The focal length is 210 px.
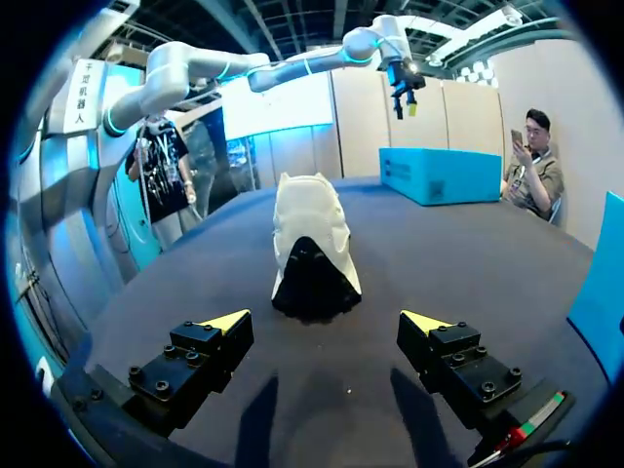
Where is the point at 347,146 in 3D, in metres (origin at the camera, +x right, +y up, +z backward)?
(0.219, 0.944, -1.922)

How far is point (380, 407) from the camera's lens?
9.7cm

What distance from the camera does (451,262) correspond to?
9.14 inches

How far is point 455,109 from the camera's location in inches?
70.25

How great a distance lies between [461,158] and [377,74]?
213.1cm

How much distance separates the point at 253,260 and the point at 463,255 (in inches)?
12.28

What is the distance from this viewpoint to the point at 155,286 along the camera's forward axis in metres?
0.25

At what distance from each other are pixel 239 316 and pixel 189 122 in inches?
111.61

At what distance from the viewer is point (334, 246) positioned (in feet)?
0.56

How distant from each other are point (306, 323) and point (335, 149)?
198.9 centimetres

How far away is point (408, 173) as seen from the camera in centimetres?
50.9

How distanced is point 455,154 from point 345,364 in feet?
1.67

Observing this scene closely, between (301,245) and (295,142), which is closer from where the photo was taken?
(301,245)

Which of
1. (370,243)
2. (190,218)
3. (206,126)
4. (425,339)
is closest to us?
(425,339)

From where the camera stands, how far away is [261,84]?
575 millimetres

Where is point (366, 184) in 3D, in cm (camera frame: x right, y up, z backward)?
(15.5, 21.3, -76.1)

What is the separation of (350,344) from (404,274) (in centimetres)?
11.6

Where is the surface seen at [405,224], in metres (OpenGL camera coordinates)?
(0.149, 0.029, -0.366)

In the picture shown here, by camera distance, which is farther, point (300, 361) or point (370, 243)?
point (370, 243)

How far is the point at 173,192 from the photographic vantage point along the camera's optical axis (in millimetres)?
1005

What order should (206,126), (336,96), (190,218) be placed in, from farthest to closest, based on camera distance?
(206,126) → (336,96) → (190,218)

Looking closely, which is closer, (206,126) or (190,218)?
(190,218)

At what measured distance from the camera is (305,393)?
0.11 meters
